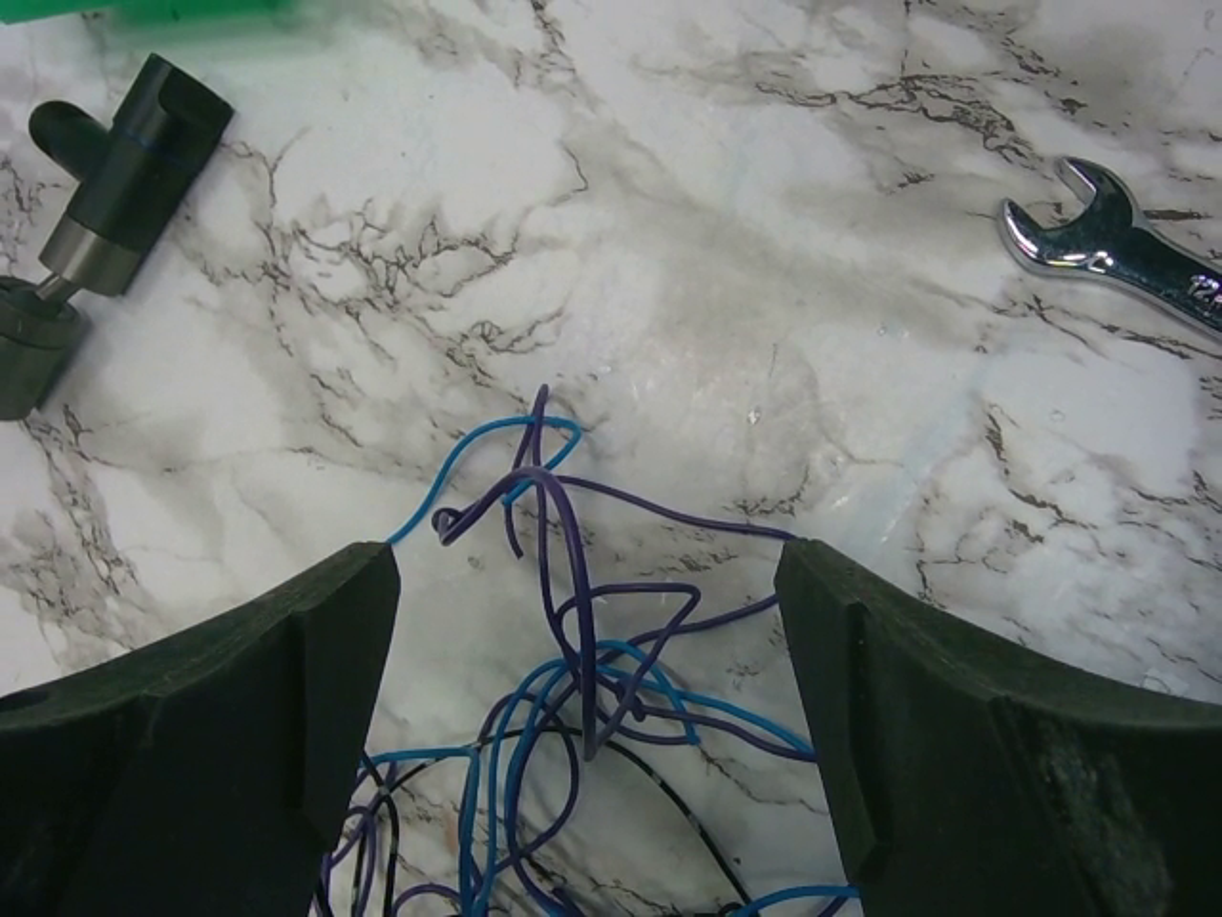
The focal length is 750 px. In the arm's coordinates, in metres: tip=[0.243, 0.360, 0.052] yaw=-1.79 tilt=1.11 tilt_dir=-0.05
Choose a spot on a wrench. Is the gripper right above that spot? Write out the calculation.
Wrench: pixel (1114, 247)
Going straight down, the gripper lands at: (637, 572)
Error right in the picture ~ 0.108 m
Error up in the picture ~ 0.064 m
Picture right, in the arm's axes = (cos(yaw), sin(yaw)) = (cos(-1.79), sin(-1.79)) = (-0.217, -0.976)
Picture up, in the arm's axes = (-sin(yaw), cos(yaw)) = (0.976, -0.217)
Move = error right * picture right + error up * picture up = 0.108 * (-0.217, -0.976) + 0.064 * (0.976, -0.217) = (0.039, -0.119) m
Target = tip + move = (0.243, 0.360) + (0.039, -0.119) = (0.282, 0.241) m
Distance to move = sqrt(0.039**2 + (-0.119)**2) = 0.125 m
Lined up (within 0.02 m)? 0.125 >= 0.02, so no
